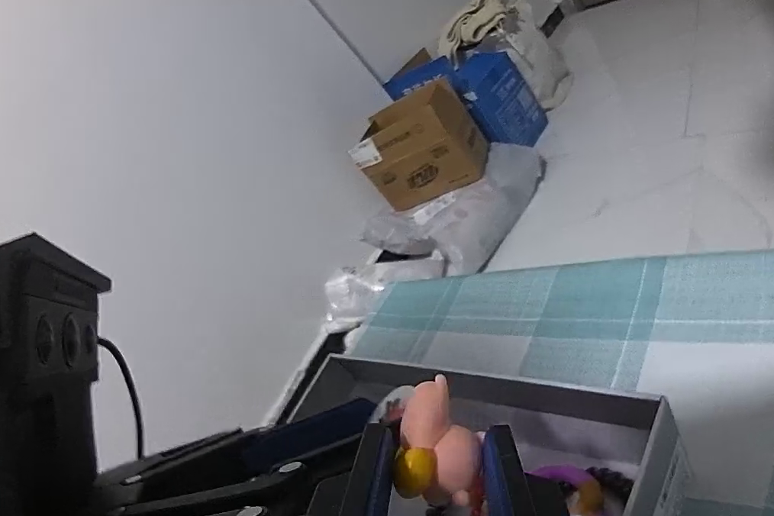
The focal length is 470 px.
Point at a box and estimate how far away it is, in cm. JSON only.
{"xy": [424, 146], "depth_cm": 102.9}
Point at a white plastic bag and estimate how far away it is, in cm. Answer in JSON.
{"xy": [462, 225], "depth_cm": 101.5}
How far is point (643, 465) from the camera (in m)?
0.115
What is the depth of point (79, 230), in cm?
71.1
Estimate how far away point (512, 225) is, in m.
1.086
